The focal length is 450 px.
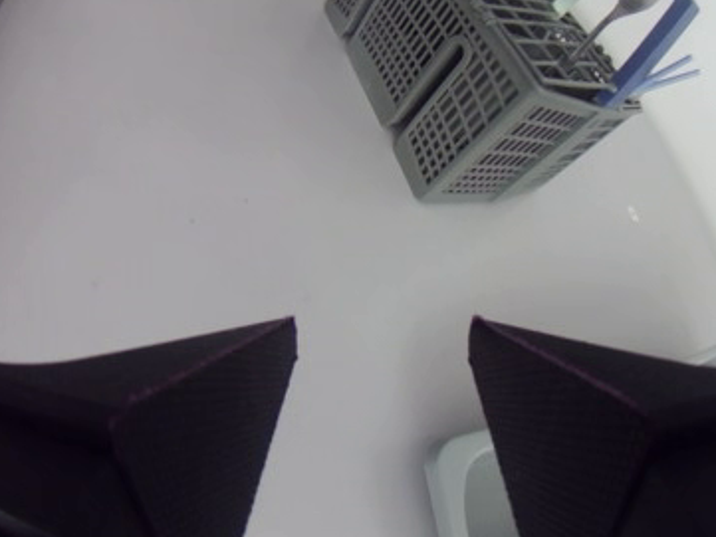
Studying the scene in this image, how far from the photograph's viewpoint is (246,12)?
303 mm

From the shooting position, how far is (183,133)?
237 millimetres

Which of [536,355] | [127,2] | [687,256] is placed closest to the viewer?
[536,355]

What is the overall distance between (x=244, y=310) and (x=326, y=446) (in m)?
0.08

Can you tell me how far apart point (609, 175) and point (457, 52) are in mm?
317

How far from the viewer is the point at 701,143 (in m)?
0.56

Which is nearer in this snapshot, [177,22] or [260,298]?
[260,298]

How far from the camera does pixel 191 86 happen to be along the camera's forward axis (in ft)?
0.83

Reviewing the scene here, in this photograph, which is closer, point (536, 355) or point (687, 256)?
point (536, 355)

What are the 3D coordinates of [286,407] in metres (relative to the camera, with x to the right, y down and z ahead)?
(-0.034, 0.065, 0.203)

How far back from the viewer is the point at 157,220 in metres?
0.21

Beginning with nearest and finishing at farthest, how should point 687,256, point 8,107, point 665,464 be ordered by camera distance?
point 665,464 < point 8,107 < point 687,256

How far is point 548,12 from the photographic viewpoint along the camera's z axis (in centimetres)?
25.4

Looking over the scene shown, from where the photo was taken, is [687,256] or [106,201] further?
[687,256]

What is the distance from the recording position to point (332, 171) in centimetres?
27.4

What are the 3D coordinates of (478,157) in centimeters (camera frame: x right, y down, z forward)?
(7.1, -6.4, 25.1)

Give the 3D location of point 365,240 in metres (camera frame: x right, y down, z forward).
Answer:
(0.005, -0.016, 0.263)

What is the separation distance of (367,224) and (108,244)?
0.15 metres

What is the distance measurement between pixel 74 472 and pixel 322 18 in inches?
14.84

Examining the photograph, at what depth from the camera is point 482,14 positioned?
0.21m

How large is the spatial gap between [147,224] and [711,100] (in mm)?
792

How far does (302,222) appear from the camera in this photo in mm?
249

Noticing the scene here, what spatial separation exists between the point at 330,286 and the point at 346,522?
122 mm
